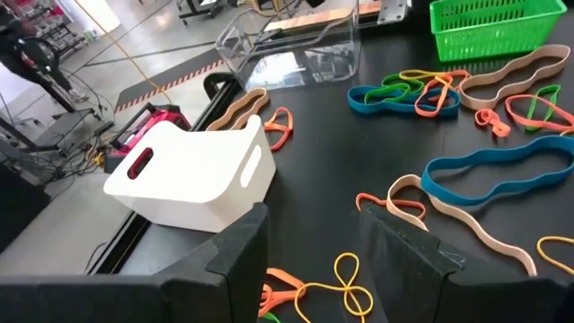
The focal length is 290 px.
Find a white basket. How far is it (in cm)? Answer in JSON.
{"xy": [204, 178], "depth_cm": 43.8}
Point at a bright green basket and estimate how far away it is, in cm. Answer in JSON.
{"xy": [481, 28], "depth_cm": 39.3}
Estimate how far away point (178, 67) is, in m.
3.246
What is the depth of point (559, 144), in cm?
29.4
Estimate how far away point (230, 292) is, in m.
0.061
